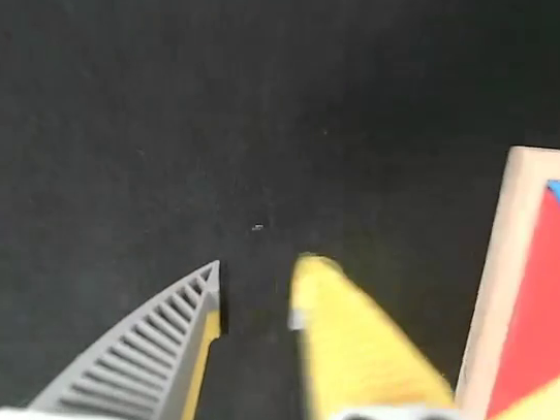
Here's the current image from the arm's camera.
measured depth of the surface at (398,290)	0.179 metres.
the surface at (6,164)–the surface at (476,293) distance	0.178 metres.
depth margin the surface at (476,293) over the surface at (252,4)	0.027 metres.
